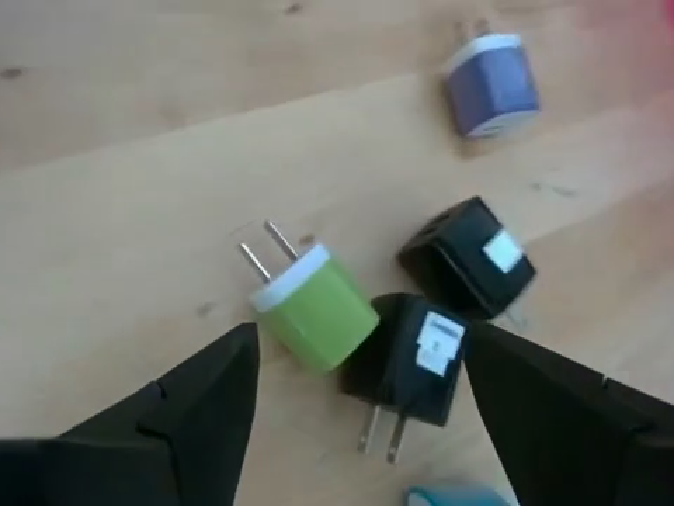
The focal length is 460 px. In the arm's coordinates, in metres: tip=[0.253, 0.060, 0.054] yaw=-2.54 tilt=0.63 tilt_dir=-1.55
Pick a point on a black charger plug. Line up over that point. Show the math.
Black charger plug: at (403, 366)
Spot straight below the gripper: (305, 336)
Gap right in the image ≈ 0.033 m
Gap up in the image ≈ -0.009 m
Image right, in the arm's axes = (cos(yaw), sin(yaw)) = (cos(-2.54), sin(-2.54)) = (-0.824, -0.566)
Image up, in the arm's axes = (-sin(yaw), cos(yaw)) = (0.566, -0.824)
Move = gap right × image right + gap up × image up = 0.033 × (-0.824, -0.566) + (-0.009) × (0.566, -0.824) = (-0.032, -0.011) m
New position = tip + move = (0.253, 0.060) + (-0.032, -0.011) = (0.221, 0.049) m
Distance to move = √((-0.032)² + (-0.011)²) = 0.034 m
Lined up already (within 0.02 m)? 0.034 ≥ 0.02, so no
